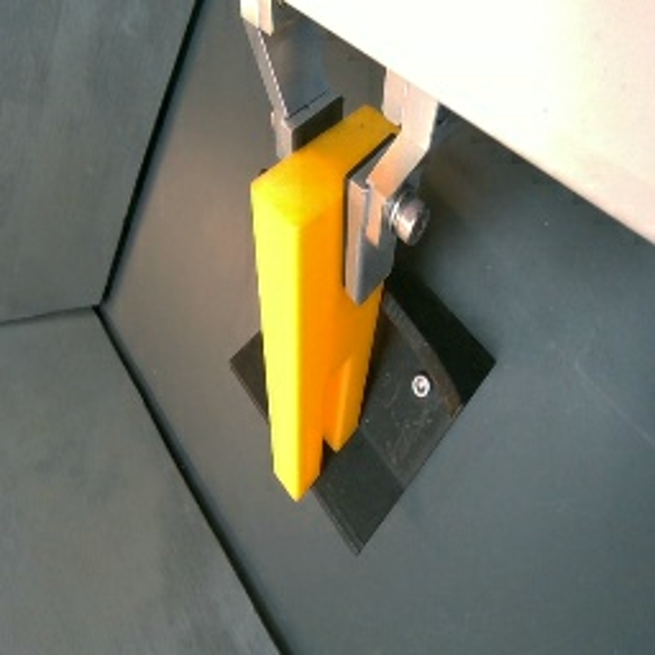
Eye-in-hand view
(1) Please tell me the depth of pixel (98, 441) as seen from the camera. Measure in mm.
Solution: 353 millimeters
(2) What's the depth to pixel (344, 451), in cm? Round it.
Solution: 24 centimeters
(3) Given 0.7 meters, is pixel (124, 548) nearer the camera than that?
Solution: Yes
